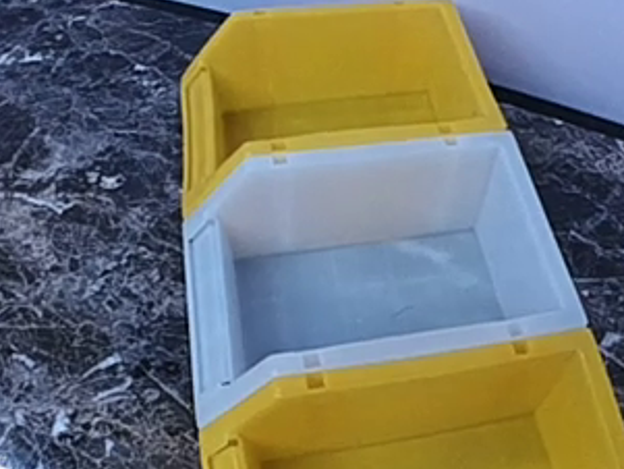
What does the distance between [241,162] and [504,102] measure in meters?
0.237

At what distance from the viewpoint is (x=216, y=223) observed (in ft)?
1.222

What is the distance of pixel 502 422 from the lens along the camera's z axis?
0.347 m

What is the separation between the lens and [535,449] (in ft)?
1.112

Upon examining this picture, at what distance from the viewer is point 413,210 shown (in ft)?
1.302

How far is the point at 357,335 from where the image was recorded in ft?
1.254

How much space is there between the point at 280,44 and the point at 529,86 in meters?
0.197

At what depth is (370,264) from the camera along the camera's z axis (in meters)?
0.408

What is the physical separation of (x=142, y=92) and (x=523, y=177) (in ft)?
0.940

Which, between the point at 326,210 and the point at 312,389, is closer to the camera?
the point at 312,389

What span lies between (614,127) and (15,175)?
0.433m

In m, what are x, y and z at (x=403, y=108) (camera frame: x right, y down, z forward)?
(0.062, -0.085, 0.476)

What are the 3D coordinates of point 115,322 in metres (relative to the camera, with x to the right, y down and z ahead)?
(-0.112, 0.050, 0.393)

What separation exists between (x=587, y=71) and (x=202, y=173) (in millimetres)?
285

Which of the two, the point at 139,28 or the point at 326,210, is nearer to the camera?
the point at 326,210

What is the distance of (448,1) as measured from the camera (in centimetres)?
43.4

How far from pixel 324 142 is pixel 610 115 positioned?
10.29 inches

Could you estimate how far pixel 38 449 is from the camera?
1.144ft

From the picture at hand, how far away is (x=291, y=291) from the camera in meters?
0.398

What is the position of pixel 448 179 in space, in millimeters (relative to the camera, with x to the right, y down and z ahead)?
(74, -30, 377)

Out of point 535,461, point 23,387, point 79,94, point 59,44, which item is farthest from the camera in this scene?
point 59,44

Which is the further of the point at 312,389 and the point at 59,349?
the point at 59,349

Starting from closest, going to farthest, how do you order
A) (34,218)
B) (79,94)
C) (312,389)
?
1. (312,389)
2. (34,218)
3. (79,94)
